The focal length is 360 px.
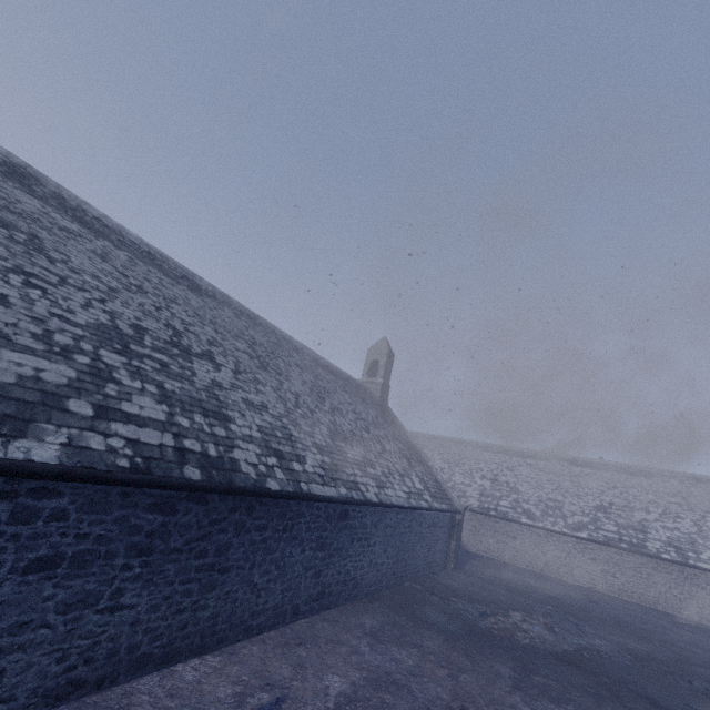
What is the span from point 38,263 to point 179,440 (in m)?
4.54

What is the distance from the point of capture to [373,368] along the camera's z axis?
25750 mm

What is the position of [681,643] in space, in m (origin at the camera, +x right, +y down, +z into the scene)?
(13.42, 11.87, 14.59)

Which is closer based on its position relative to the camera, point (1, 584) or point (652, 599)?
point (1, 584)

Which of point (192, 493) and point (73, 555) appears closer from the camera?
point (73, 555)

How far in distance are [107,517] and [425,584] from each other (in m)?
13.5

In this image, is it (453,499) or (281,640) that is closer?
(281,640)

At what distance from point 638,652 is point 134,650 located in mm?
15788

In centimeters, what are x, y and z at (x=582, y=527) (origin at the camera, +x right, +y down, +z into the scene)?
(1561, 1181, 2431)

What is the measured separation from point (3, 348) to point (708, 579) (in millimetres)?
32226

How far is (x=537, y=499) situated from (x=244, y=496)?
27.2 meters

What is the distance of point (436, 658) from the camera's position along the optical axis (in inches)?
327

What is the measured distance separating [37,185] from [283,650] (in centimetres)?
1233

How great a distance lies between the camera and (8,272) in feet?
20.1

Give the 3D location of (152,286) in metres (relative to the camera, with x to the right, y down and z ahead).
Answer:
(-5.74, -1.94, 10.07)

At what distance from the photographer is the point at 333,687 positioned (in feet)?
20.7

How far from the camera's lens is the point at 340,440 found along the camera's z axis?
1268 centimetres

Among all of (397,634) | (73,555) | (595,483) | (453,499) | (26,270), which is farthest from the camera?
(595,483)

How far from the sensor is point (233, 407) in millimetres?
8555

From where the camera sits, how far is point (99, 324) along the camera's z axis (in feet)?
22.8

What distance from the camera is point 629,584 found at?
2186cm

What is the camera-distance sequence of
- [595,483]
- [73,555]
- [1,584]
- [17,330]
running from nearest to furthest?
1. [1,584]
2. [73,555]
3. [17,330]
4. [595,483]

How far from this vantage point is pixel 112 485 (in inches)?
192
